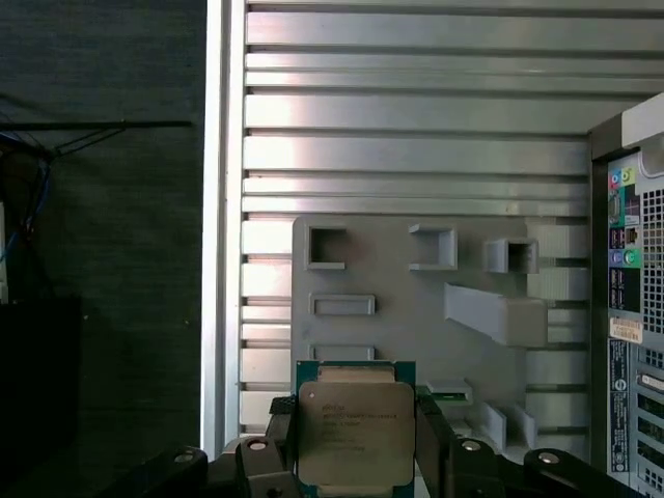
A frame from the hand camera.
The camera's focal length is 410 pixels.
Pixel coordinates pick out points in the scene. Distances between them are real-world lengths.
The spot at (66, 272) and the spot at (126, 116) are 49.7 cm apart.
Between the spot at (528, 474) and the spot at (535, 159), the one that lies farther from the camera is the spot at (535, 159).
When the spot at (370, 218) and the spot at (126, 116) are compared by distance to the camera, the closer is the spot at (370, 218).
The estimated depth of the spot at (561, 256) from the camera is 38.7 cm.
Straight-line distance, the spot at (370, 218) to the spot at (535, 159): 16.8 cm.
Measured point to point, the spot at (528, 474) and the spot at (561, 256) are 33.0 cm apart.
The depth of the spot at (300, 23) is 39.0 cm.
